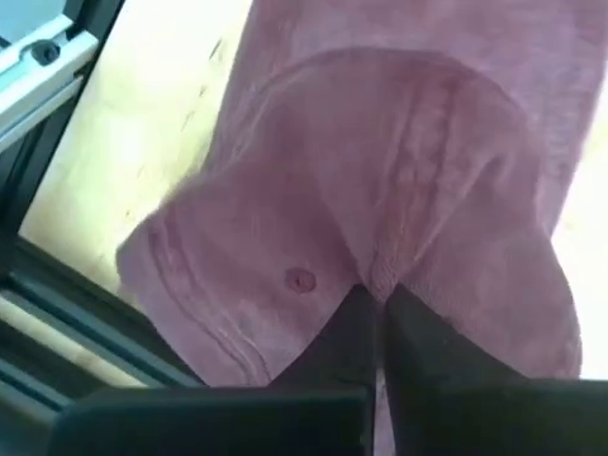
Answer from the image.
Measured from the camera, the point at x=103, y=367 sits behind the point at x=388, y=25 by 0.088 m.
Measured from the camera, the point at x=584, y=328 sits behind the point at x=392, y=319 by 0.114 m.
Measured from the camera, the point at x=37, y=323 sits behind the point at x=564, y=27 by 0.076 m.
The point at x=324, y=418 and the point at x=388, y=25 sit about 0.144 m from each other.
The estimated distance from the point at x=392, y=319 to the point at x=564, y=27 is 0.143 m.
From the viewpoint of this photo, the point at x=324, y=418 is 0.034 m away.
